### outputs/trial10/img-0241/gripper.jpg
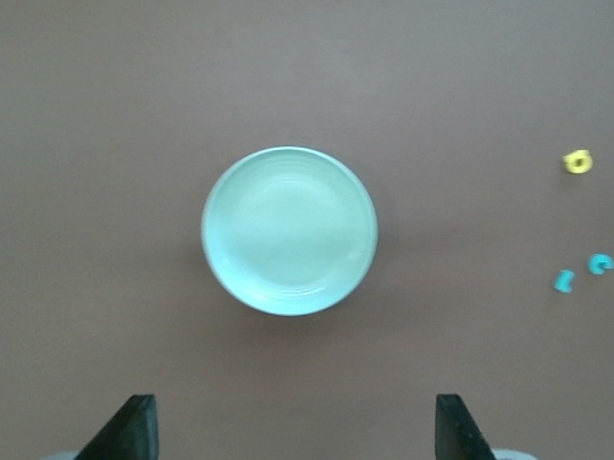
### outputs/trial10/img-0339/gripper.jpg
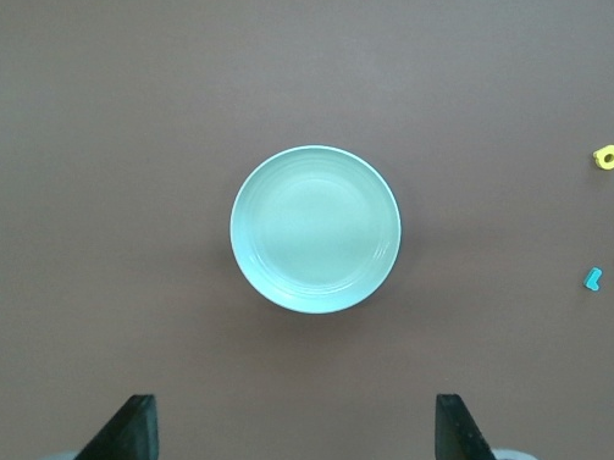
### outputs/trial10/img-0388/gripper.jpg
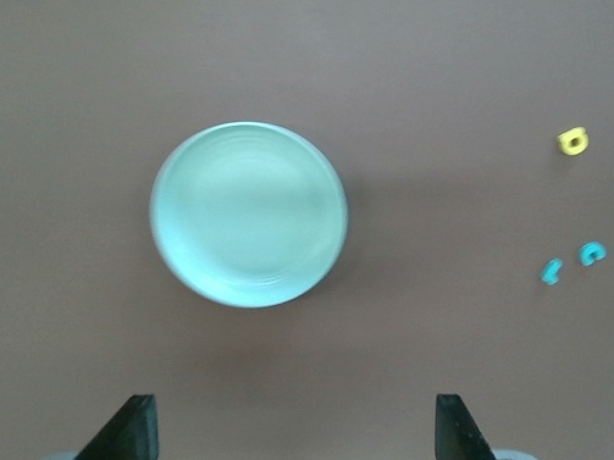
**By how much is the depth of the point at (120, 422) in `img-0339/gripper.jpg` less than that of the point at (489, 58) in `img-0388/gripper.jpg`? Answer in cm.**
33.8 cm

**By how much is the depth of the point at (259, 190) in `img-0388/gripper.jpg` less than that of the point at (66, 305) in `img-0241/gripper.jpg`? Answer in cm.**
8.9 cm

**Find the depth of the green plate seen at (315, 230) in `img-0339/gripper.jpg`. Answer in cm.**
56.9 cm

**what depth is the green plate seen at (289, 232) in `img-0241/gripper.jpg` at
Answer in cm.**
56.8 cm

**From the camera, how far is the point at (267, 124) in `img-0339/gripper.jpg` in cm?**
55.6 cm

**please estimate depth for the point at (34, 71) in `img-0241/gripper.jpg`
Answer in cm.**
54.8 cm

